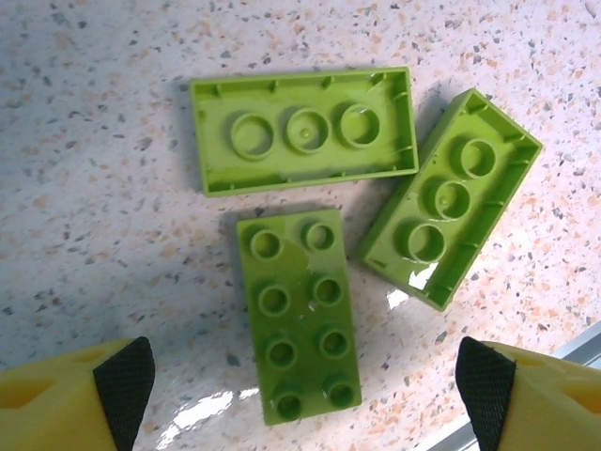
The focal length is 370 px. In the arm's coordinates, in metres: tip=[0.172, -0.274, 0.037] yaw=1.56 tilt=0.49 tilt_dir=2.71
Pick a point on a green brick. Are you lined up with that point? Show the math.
Green brick: at (293, 257)
Going straight down, the gripper lands at: (294, 338)
Gap right in the image ≈ 0.000 m
Gap up in the image ≈ 0.024 m
Image right, in the arm's axes = (cos(yaw), sin(yaw)) = (cos(1.56), sin(1.56)) = (0.011, 1.000)
Image up, in the arm's axes = (-sin(yaw), cos(yaw)) = (-1.000, 0.011)
Move = gap right × image right + gap up × image up = 0.000 × (0.011, 1.000) + 0.024 × (-1.000, 0.011) = (-0.024, 0.000) m
New position = tip + move = (0.172, -0.274) + (-0.024, 0.000) = (0.148, -0.274) m
Distance to move = √((-0.024)² + 0.000²) = 0.024 m
Lined up (within 0.02 m)? 0.024 ≥ 0.02, so no
